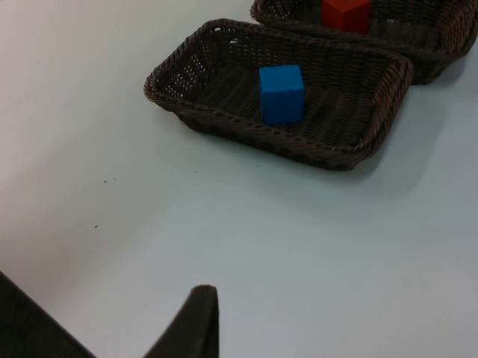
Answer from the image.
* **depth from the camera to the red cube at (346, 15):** 62 centimeters
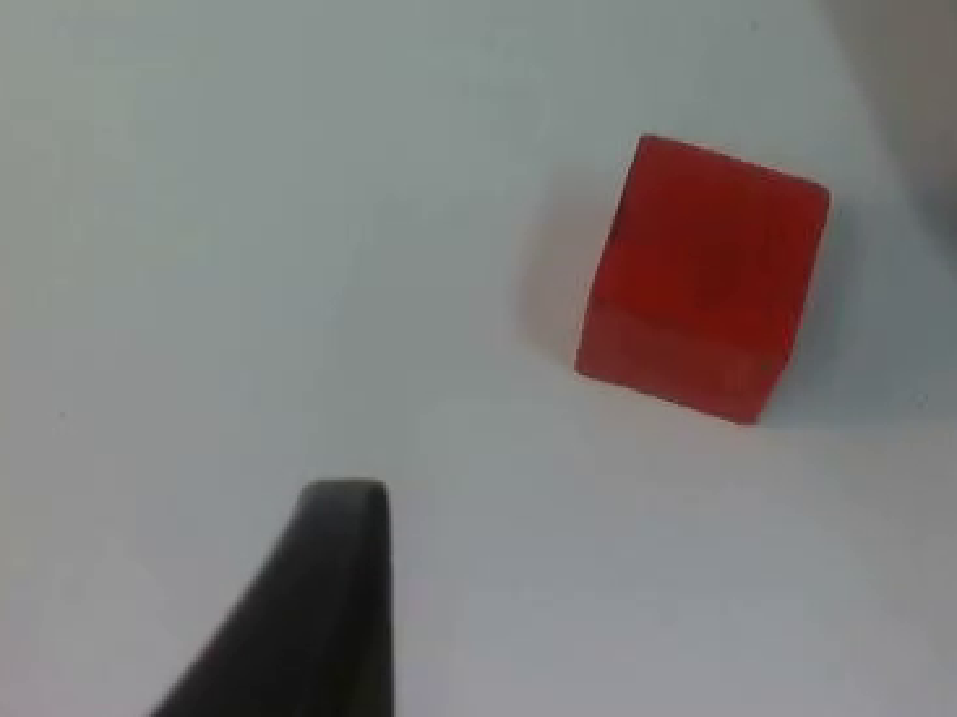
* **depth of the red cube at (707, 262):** 39 centimeters
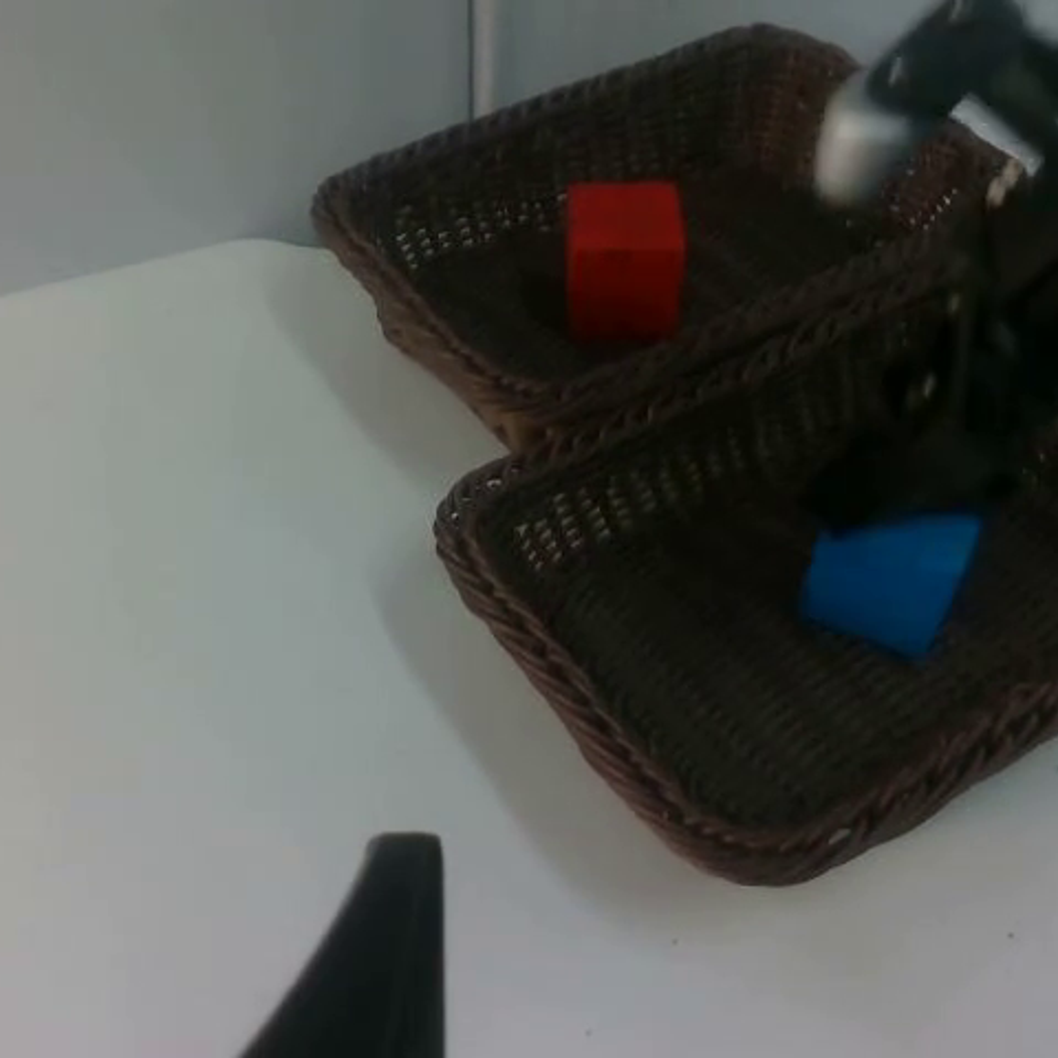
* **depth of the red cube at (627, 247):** 58 centimeters
